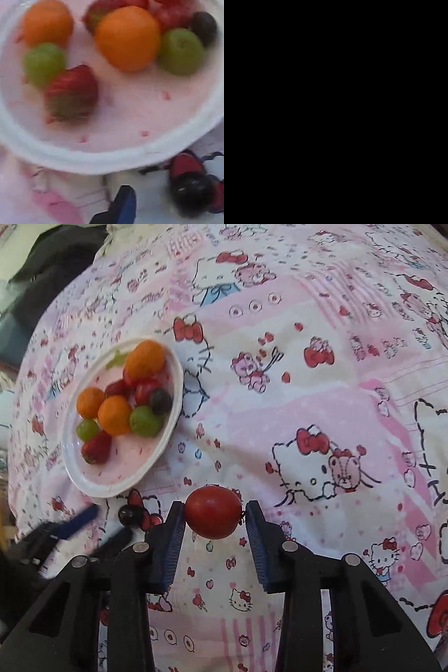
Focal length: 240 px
1. How far is the spot at pixel (111, 83) from me, looking through this camera in metres? Just the number.
0.173
2. How far does the dark grape at (192, 192) lie from the point of view of this shot in metres? Just the number.
0.116
3. Need to know the nearer one: the spot at pixel (148, 163) or the spot at pixel (188, 89).
spot at pixel (148, 163)
